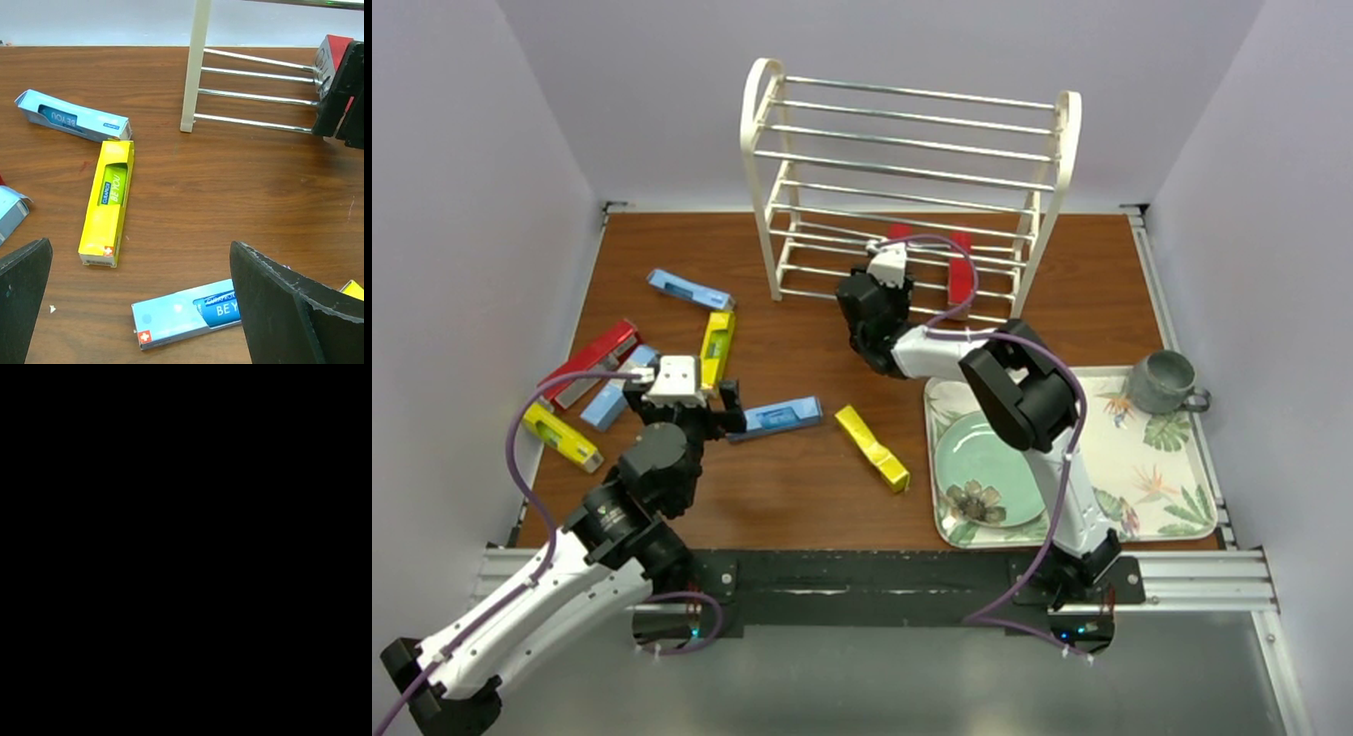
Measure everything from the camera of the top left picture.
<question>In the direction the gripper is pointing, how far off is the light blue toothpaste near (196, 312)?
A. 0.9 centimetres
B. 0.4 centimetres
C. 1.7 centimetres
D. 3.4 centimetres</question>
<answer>D</answer>
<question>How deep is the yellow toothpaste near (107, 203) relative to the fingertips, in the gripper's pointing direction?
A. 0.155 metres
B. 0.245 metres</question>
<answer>A</answer>
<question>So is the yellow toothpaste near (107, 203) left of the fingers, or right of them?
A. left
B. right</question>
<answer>A</answer>
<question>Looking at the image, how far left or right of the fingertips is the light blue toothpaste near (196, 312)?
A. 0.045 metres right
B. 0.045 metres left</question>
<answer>A</answer>
